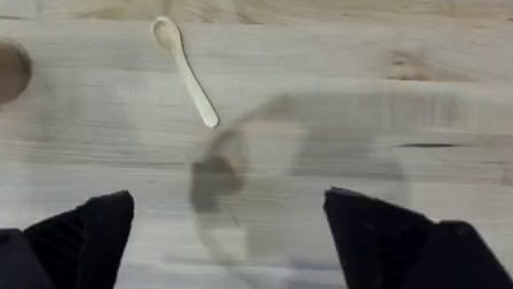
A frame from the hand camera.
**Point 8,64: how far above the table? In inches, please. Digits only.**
1.1

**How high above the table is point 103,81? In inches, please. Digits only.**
0.0

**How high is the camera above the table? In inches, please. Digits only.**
15.6

